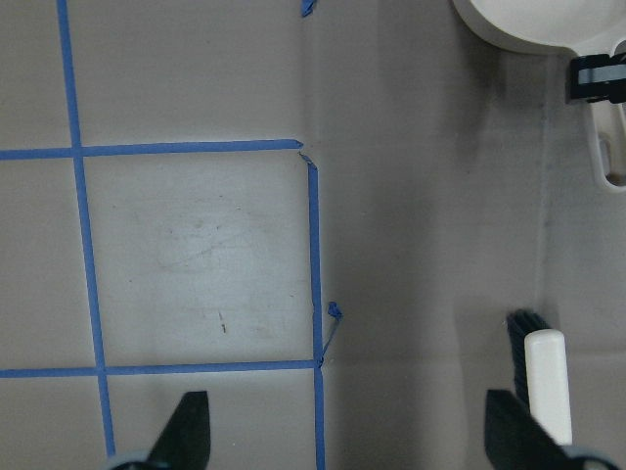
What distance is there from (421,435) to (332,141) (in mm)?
337

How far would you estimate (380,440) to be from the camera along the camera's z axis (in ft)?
1.675

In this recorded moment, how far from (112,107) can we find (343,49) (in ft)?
0.760

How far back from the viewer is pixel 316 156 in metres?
0.457

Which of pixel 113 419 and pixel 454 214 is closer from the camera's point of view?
pixel 454 214

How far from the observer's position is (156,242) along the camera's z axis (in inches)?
18.55

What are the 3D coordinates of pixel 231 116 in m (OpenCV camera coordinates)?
(-0.088, -0.117, 0.450)

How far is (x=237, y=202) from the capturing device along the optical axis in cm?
46.4

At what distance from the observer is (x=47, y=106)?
44.7 cm

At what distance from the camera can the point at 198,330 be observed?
48.6 centimetres

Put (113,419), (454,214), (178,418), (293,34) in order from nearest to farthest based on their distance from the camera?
1. (178,418)
2. (293,34)
3. (454,214)
4. (113,419)

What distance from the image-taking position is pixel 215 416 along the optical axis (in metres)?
0.502

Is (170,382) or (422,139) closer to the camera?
(422,139)

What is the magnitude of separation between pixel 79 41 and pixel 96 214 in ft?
0.548

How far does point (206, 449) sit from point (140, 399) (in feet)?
1.351

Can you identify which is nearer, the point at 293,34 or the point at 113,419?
the point at 293,34

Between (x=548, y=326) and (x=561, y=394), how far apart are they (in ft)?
0.222

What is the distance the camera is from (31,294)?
47.9 cm

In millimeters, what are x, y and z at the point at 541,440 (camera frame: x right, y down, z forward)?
(52, 49, 108)

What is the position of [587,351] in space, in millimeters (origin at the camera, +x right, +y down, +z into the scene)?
(289, 126, 496)

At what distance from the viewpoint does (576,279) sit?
483mm

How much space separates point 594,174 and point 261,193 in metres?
0.339

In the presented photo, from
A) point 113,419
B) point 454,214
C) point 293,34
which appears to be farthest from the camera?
point 113,419
